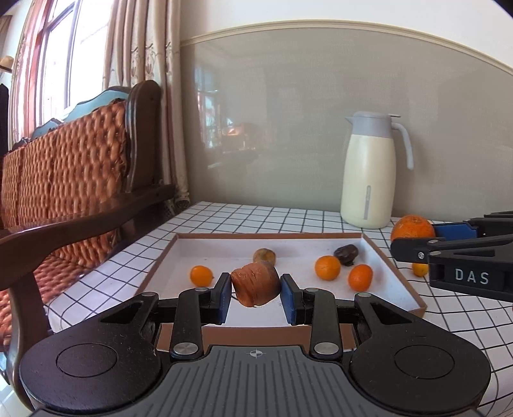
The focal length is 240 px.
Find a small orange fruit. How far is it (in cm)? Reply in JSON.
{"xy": [326, 265], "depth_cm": 33.8}
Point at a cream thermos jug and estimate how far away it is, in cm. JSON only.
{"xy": [369, 170], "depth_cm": 48.8}
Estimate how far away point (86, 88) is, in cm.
93.3
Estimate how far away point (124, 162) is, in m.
0.599
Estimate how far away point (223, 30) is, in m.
0.582
